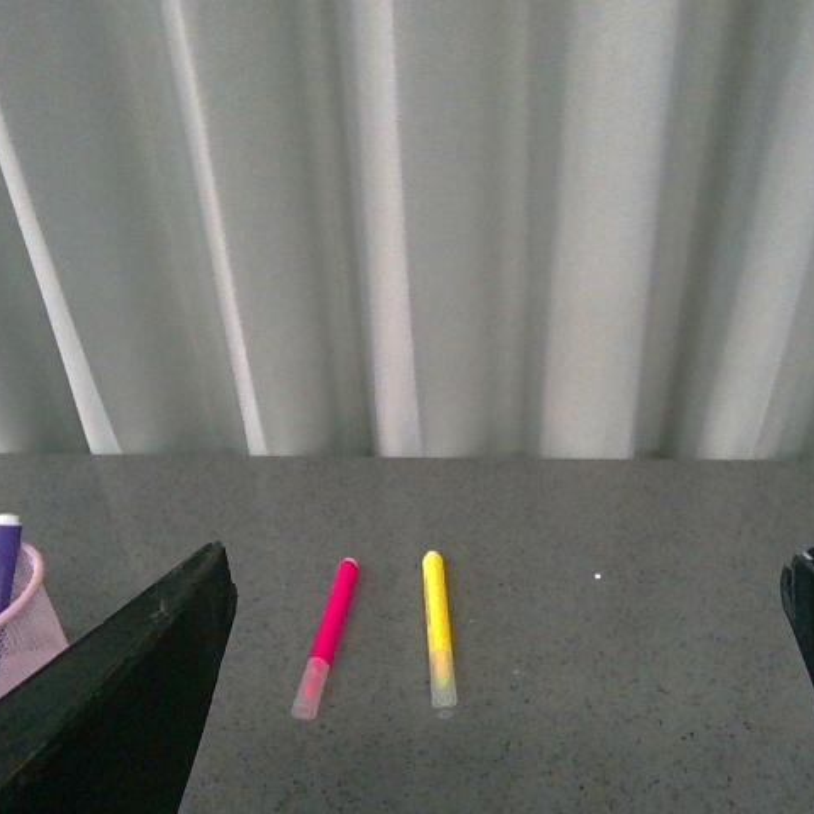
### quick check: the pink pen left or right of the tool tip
Left

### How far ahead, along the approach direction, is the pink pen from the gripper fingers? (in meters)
0.24 m

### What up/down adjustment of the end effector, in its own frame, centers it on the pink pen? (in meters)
Down by 0.29 m

